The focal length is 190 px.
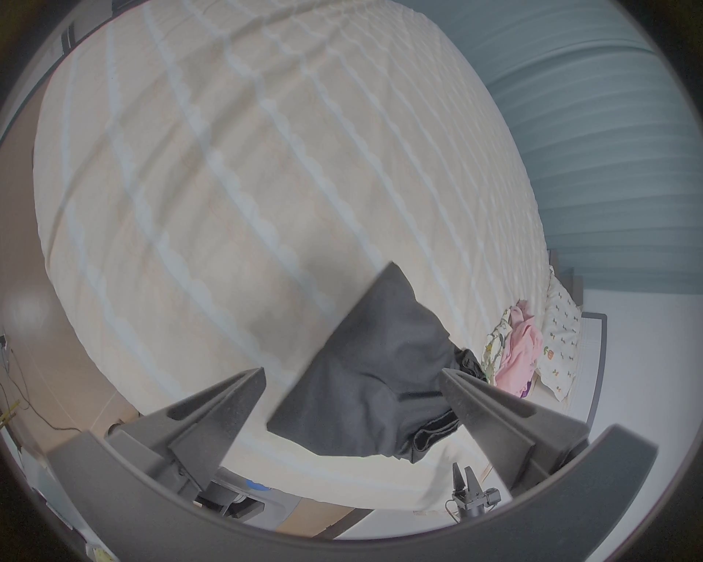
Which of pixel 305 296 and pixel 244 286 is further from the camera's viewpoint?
pixel 305 296

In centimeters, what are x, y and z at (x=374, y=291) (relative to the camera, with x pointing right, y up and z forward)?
(2.6, -1.1, 20.0)

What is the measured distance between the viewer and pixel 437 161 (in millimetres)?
268

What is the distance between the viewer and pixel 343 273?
0.193 metres

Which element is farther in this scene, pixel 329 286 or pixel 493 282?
pixel 493 282

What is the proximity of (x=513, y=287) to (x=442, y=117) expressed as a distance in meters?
0.478

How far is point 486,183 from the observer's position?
0.361 metres

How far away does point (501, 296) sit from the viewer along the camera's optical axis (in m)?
0.398

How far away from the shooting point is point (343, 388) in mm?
177

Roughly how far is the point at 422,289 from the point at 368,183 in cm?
15.4

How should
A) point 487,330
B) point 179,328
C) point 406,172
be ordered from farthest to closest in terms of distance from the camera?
point 487,330 → point 406,172 → point 179,328

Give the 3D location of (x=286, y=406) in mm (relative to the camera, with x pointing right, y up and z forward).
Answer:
(-60, -118, 154)

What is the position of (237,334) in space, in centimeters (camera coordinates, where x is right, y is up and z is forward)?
(-9.6, -4.5, 14.4)

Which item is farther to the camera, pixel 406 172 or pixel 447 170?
pixel 447 170

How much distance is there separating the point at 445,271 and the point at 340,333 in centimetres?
19.4

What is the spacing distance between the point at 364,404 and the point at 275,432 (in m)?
0.098

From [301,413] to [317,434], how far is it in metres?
0.036

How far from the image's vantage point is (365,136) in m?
0.201

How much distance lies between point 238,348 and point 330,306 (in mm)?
93

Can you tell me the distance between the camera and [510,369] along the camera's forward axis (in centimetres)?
33.2

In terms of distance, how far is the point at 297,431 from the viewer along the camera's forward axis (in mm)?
154

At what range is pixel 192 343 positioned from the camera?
0.125m

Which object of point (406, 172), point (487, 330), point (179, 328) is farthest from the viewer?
point (487, 330)
